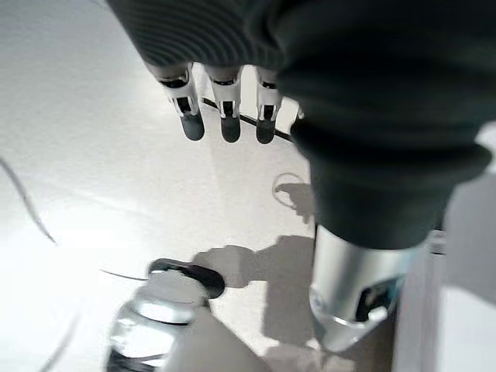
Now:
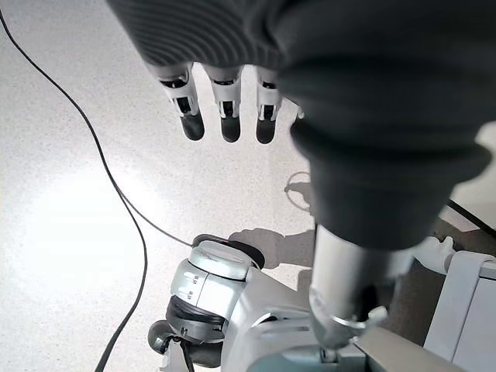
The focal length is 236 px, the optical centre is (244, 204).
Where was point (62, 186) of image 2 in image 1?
out of view
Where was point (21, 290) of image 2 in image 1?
out of view
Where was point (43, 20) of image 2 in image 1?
out of view
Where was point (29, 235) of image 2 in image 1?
out of view
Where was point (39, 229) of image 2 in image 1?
out of view
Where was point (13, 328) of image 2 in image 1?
out of view
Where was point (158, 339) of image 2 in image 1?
out of view
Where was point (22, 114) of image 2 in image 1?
out of view
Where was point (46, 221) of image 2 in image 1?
out of view
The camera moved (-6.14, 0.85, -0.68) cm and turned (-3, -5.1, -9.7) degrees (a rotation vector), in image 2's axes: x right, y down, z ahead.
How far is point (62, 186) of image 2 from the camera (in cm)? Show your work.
Same point in image 1: out of view, so can't triangulate
Depth by eye: about 60.3 cm
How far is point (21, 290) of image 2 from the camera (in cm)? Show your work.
Same point in image 1: out of view, so can't triangulate
Depth by eye: about 56.2 cm
